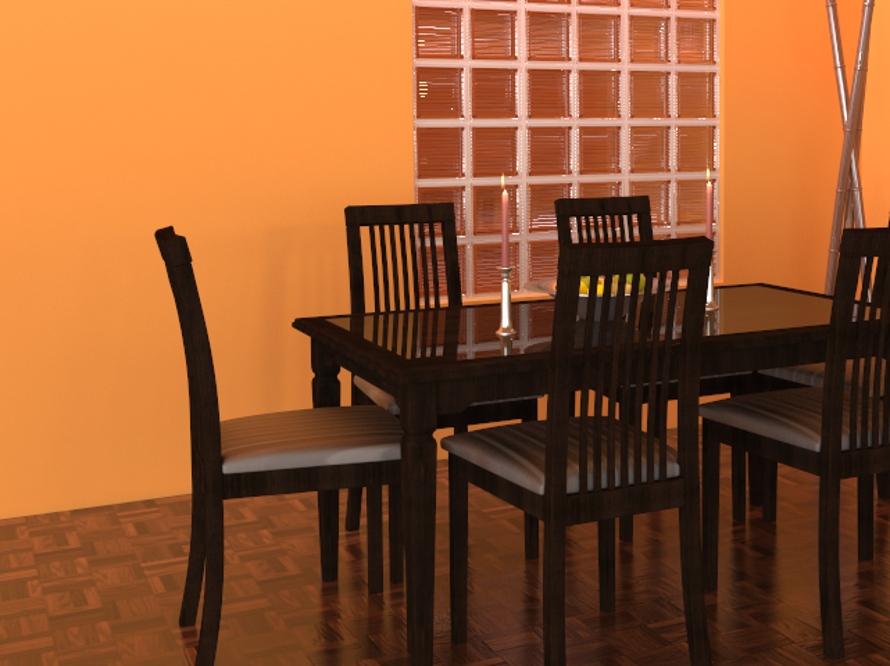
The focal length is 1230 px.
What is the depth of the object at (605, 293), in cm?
266.1
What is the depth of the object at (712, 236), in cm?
278.2
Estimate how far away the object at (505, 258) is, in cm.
246.1
